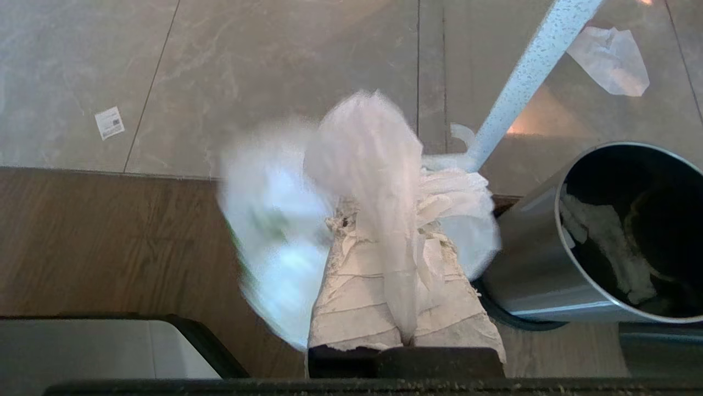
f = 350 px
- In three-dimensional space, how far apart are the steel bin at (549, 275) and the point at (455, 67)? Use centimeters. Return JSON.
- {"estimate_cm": 55.4}
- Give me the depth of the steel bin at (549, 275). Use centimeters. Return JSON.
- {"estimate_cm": 46.6}
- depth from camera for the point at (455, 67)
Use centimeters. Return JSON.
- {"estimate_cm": 83.7}
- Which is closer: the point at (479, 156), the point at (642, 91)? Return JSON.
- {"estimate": "point at (479, 156)"}
